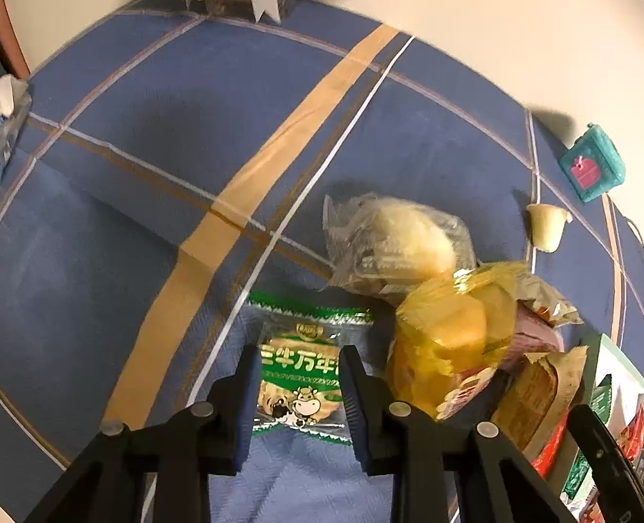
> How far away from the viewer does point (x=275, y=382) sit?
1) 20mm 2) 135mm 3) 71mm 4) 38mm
2
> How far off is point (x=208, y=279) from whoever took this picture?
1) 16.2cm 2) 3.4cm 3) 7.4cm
1
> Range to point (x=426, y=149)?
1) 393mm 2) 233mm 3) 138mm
2
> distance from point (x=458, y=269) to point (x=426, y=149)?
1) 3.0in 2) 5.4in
2
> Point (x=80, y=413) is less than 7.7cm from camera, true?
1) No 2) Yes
1
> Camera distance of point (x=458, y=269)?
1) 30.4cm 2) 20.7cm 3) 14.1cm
3
